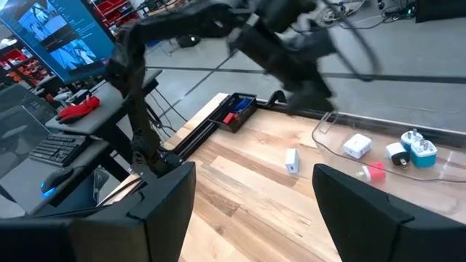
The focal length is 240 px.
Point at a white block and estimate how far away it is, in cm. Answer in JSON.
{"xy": [357, 145], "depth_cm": 52.3}
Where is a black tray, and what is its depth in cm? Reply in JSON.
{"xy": [237, 110], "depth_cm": 82.4}
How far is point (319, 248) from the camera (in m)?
0.43
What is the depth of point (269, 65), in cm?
39.6
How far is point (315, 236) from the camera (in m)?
0.45
